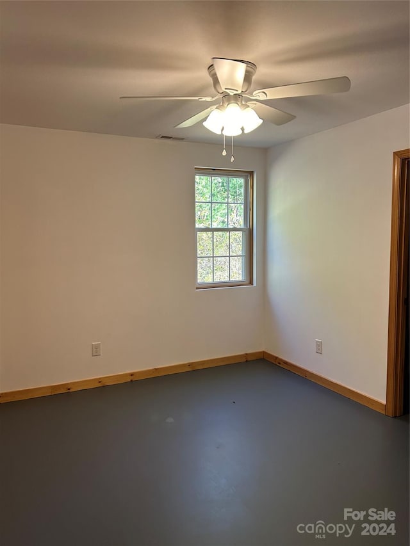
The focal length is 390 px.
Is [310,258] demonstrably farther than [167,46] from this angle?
Yes

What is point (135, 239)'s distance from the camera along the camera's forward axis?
3812mm

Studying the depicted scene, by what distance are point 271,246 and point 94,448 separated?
277cm

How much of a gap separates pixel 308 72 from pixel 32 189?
2444mm

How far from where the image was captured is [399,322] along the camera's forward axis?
3020mm

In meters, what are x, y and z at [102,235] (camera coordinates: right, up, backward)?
(-0.97, 0.36, -3.67)

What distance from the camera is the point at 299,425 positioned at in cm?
294

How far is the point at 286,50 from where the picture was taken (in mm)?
1930

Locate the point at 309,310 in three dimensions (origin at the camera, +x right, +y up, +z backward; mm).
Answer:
(1055, -381, -3879)

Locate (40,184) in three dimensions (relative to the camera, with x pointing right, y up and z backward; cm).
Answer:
(-145, 78, -340)

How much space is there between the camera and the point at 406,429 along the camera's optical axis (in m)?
2.83

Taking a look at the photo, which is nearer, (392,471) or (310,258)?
(392,471)

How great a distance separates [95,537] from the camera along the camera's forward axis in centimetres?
185

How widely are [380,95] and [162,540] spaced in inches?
116

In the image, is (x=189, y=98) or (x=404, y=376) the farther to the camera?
(x=404, y=376)

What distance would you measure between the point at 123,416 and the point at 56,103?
242 cm

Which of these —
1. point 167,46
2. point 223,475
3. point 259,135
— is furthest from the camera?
point 259,135

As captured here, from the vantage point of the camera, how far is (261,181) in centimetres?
441

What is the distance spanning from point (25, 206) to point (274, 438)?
9.13 feet

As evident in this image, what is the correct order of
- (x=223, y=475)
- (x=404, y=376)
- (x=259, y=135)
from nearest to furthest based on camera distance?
(x=223, y=475)
(x=404, y=376)
(x=259, y=135)

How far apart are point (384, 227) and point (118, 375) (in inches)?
109

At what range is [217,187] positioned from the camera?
429 centimetres

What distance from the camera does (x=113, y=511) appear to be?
2031 millimetres
